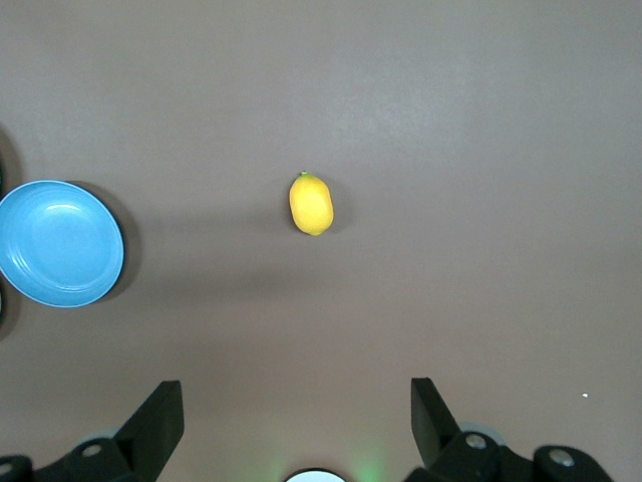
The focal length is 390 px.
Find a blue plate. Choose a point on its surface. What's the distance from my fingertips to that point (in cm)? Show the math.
Where the fingertips would meet: at (297, 384), depth ≈ 16.4 cm
Blue plate: at (61, 240), depth ≈ 59.4 cm
Ahead = object depth - fingertip depth = 59.4 - 16.4 = 43.0 cm
Right of the fingertips ≈ -39.3 cm
Down from the fingertips ≈ -6.3 cm
Distance = √(ahead² + right² + down²) = √(43.0² + (-39.3)² + (-6.3)²) = 58.6 cm
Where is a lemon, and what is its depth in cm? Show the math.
Pixel: (311, 201)
Opposite edges: (304, 171), (317, 235)
Size in the image = √((317 - 304)² + (235 - 171)²) = 65 px
Actual size ≈ 9.4 cm
Distance from the camera = focal length × actual size / size in the image = 390 × 9.4 / 65 = 56.4 cm
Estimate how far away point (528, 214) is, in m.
0.596
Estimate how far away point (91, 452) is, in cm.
10.1
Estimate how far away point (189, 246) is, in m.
0.607
